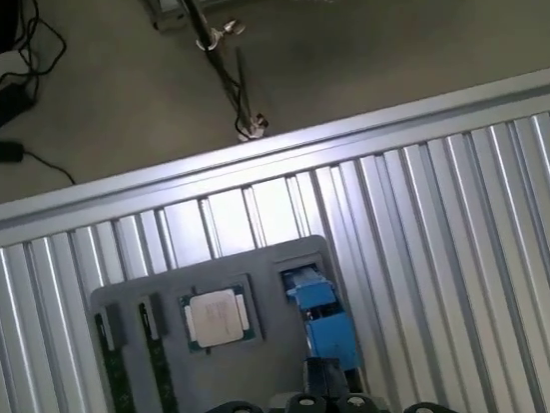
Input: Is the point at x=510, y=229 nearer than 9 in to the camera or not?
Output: no
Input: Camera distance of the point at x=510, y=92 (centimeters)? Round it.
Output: 34 cm
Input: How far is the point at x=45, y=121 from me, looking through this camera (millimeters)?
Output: 1235 mm
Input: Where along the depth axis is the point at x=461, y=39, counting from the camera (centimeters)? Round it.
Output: 120 cm
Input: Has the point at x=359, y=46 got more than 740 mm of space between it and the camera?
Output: yes
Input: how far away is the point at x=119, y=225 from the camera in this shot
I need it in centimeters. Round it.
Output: 35 cm
